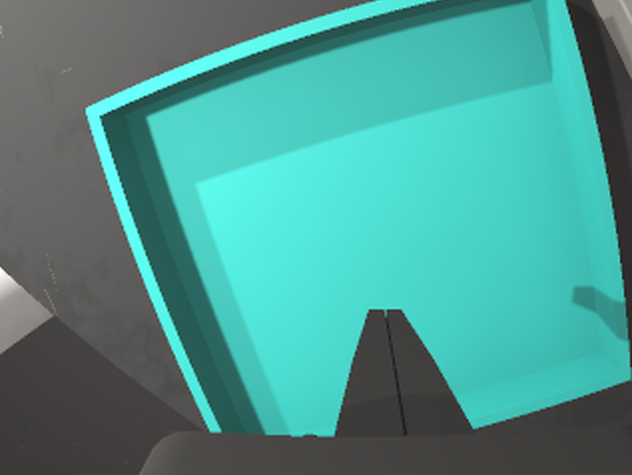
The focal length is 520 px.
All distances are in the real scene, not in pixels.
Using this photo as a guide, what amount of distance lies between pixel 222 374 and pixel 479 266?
0.17m

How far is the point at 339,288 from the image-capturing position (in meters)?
0.30

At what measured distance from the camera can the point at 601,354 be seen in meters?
0.29

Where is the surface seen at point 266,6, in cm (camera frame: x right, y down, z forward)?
(-2.9, -12.7, 26.8)

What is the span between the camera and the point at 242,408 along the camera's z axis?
1.055ft

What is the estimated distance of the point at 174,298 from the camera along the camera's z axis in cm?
29.0

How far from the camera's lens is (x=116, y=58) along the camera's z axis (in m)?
0.28

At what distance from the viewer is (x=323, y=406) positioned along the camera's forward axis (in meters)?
0.32

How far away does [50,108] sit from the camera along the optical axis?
29.3 cm

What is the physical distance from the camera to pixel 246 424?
324mm

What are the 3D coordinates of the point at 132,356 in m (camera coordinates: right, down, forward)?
(-0.123, 0.077, 0.325)

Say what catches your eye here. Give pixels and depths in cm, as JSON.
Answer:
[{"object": "tray", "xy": [377, 206], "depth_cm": 28.4}]
